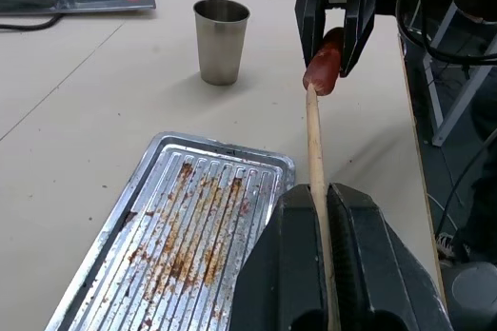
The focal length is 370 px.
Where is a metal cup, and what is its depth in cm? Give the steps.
Position in the image: (222, 40)
Edge pixels: (197, 41), (243, 41)
Span in pixels = 243 - 197 = 46 px
True span ~ 5.1 cm
Distance from the camera = focal length * true span / span in pixels = 370 * 5.1 / 46 = 41.0 cm
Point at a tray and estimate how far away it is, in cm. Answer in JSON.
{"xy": [168, 255], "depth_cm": 28.8}
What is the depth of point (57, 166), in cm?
33.4
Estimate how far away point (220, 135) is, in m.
0.402
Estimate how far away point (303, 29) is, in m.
0.213
